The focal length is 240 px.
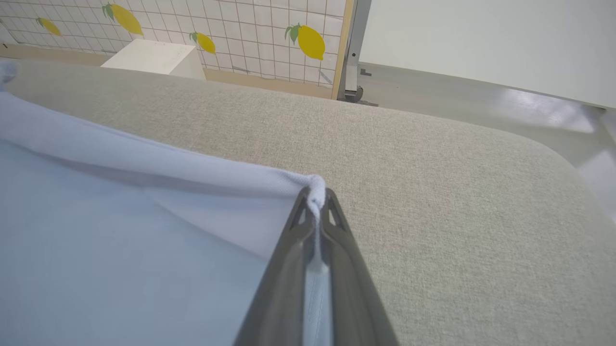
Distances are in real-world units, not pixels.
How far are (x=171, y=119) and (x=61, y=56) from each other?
1.095 meters

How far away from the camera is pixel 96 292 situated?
0.466 feet

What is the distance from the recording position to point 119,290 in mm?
144

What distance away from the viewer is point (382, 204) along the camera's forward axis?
198 millimetres

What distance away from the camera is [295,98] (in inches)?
11.52

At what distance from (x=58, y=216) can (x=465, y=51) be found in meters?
1.039

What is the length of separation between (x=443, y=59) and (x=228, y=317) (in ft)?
3.208

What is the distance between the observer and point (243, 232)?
159 mm

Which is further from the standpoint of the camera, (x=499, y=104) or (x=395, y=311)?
(x=499, y=104)

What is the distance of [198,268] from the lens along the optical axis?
15.3 centimetres

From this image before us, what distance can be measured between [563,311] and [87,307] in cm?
31.6

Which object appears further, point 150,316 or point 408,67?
point 408,67

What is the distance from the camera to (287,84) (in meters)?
0.803

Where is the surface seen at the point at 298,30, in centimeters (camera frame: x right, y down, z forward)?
(-2.8, -39.4, 66.0)

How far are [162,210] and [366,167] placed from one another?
17.1 centimetres

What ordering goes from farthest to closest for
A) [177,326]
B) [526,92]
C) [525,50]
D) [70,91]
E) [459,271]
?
[526,92] > [525,50] > [70,91] > [459,271] > [177,326]

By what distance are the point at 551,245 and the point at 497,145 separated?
12.0 centimetres

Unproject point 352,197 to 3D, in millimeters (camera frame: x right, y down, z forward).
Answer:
(37, 21, 199)

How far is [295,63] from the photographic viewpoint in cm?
73.9

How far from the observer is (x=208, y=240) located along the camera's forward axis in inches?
6.42

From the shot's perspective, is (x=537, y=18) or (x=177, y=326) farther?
(x=537, y=18)

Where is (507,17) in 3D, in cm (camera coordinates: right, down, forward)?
(59.6, -46.5, 68.5)

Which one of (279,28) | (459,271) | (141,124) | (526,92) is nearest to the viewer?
(459,271)
